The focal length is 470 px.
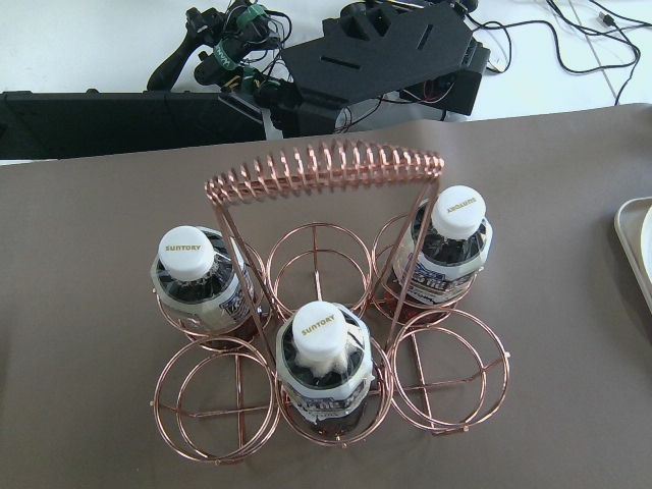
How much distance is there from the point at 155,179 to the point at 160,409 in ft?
0.86

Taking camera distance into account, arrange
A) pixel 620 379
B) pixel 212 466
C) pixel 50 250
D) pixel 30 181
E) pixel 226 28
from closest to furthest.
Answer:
pixel 212 466 → pixel 620 379 → pixel 50 250 → pixel 30 181 → pixel 226 28

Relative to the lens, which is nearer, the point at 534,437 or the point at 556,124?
the point at 534,437

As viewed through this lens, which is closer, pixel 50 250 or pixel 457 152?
pixel 50 250

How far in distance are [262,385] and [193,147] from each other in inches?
11.82

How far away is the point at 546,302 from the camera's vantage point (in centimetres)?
49.9

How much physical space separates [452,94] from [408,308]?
404mm

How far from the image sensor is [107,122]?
58.9 centimetres

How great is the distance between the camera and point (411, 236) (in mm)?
330

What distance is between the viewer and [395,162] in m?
0.19

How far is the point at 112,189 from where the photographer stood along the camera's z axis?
556 millimetres

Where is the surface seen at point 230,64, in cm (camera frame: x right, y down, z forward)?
(-13.6, -25.9, 67.2)

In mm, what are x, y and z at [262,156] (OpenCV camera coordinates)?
(-78, -110, 575)

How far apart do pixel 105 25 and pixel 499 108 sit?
68.3cm

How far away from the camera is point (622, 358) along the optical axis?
18.64 inches

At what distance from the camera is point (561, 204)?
546 mm

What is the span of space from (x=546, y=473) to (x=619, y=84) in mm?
633

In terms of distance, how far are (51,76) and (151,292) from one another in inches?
19.92

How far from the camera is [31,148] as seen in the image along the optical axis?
2.070 ft

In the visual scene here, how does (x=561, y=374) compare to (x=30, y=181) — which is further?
(x=30, y=181)

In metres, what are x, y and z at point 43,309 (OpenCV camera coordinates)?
(-0.297, 0.065, 0.495)

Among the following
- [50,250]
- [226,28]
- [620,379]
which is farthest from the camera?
[226,28]

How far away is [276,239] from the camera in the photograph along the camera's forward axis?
0.53m
